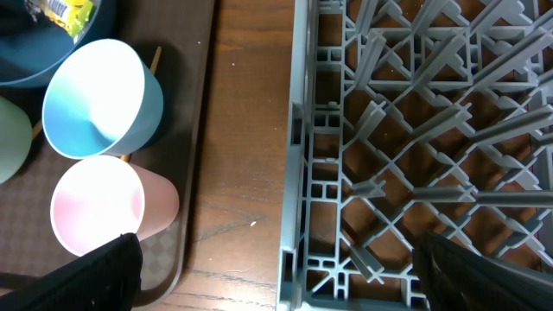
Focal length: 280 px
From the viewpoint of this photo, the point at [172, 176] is 11.5 in away.
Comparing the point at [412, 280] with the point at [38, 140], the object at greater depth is the point at [38, 140].
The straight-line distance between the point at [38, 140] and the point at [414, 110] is 16.3 in.
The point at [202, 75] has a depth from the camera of 11.9 in.
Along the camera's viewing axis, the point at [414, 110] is 10.6 in out.
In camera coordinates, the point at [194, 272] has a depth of 10.9 in.
